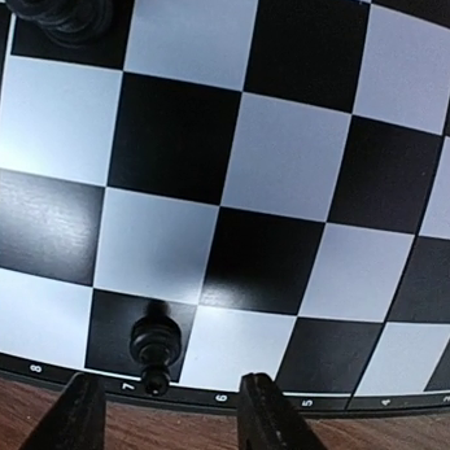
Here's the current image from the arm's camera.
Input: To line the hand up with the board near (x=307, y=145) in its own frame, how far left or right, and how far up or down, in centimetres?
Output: right: 3.7 centimetres, up: 4.4 centimetres
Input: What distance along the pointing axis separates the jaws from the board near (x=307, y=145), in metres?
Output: 0.045 metres
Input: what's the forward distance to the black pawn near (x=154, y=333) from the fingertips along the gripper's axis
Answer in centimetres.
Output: 2.9 centimetres
